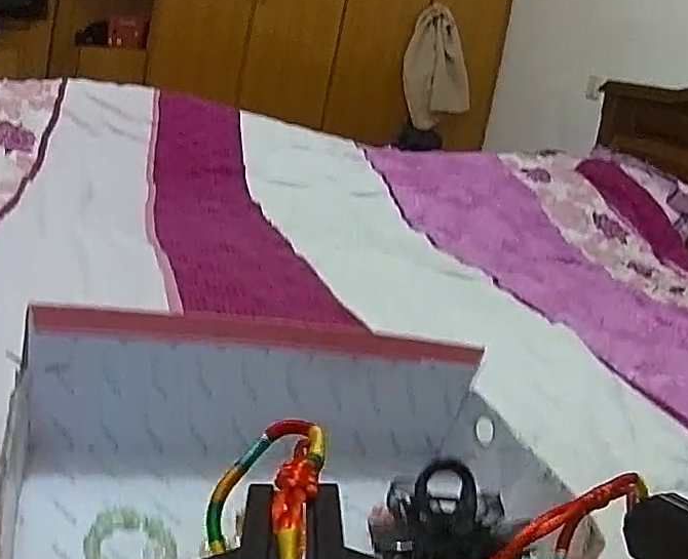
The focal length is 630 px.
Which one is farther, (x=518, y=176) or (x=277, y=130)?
(x=518, y=176)

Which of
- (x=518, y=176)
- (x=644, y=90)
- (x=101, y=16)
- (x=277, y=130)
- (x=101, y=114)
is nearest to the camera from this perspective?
(x=101, y=114)

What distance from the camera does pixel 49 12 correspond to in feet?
8.79

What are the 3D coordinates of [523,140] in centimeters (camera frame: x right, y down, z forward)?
(79.3, -62.6, 267.1)

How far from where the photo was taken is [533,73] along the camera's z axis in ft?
8.62

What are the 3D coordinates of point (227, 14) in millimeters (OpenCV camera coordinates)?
(-470, -1136, 2485)

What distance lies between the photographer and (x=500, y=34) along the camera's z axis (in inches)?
111.68

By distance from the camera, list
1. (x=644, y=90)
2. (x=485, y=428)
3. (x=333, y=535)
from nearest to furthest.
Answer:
(x=333, y=535) → (x=485, y=428) → (x=644, y=90)

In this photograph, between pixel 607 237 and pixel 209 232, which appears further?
pixel 607 237

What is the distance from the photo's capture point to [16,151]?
3.187ft

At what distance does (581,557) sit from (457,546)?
61 millimetres

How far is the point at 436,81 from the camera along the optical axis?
2756 mm

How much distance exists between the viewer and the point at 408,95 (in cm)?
275.7

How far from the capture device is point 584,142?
89.85 inches

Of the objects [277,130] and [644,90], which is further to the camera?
[644,90]

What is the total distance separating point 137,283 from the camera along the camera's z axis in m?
0.57

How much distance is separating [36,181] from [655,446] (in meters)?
0.87

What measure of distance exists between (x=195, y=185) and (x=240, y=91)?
168.5cm

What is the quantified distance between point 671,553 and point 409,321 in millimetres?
509

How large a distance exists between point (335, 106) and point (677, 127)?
59.05 inches

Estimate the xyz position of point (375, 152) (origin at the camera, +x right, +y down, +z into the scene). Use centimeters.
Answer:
(7.3, -29.0, 141.7)

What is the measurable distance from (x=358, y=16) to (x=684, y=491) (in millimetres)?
2592

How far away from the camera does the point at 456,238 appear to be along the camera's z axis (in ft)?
3.69
